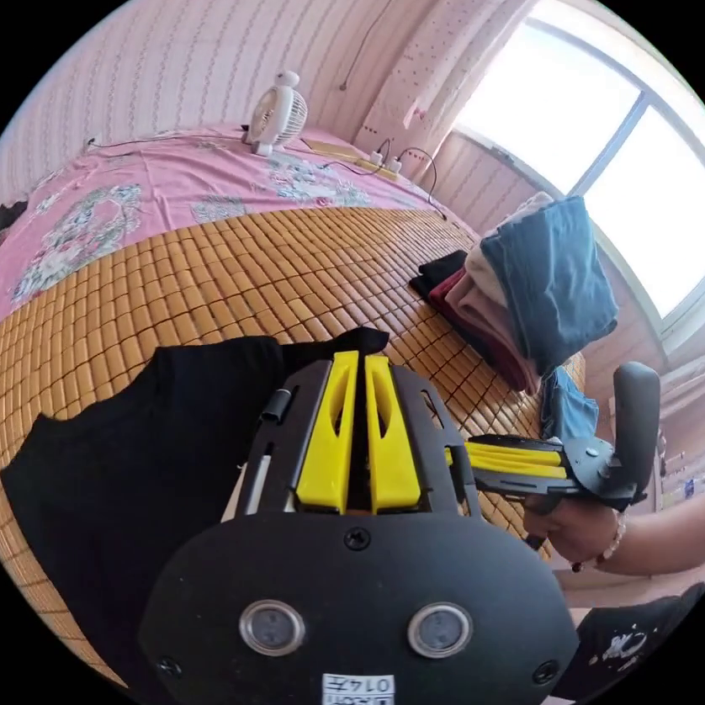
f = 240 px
1. Report the depth value at the spot at pixel 483,281. Roughly is fine.
Approximately 331 millimetres.
2. How far is the spot at pixel 321,140 away from the spot at pixel 504,250? Roughly is fine.
Approximately 1182 millimetres.
3. How do the spot at pixel 236,444 and the spot at pixel 379,294 compare, which is closer to the camera?
The spot at pixel 236,444.
4. i need the depth for the spot at pixel 530,217
Roughly is fine.
Approximately 224 millimetres.
5. Estimate, in the real 3D scene, the distance from the spot at pixel 236,444 to the spot at pixel 483,281. Roughly is fine.
Approximately 395 millimetres.
6. How far off is the spot at pixel 379,294 from the spot at pixel 331,326? Roughly is fine.
Approximately 124 millimetres.
7. Which object has the greater depth, the spot at pixel 321,140 or the spot at pixel 331,326?
The spot at pixel 321,140.
